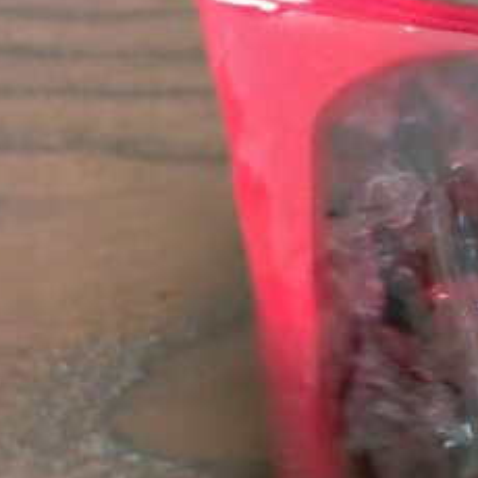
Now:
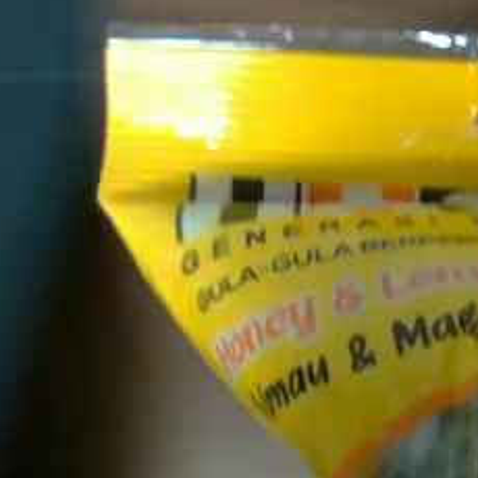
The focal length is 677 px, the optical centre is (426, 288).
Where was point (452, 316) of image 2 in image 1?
moved
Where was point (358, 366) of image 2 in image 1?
moved
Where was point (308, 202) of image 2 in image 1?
moved
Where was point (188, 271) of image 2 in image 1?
moved
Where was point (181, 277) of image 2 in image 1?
moved
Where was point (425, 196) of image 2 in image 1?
moved
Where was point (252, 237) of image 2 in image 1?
moved
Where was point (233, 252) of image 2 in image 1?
moved
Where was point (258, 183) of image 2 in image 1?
moved
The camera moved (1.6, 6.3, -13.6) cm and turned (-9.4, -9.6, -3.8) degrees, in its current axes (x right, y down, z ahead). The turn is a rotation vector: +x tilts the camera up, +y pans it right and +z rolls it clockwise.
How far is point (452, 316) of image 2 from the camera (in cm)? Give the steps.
In image 1: it moved, so can't triangulate
Depth ≈ 8.8 cm
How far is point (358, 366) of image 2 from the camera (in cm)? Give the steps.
In image 1: it moved, so can't triangulate
Depth ≈ 8.5 cm
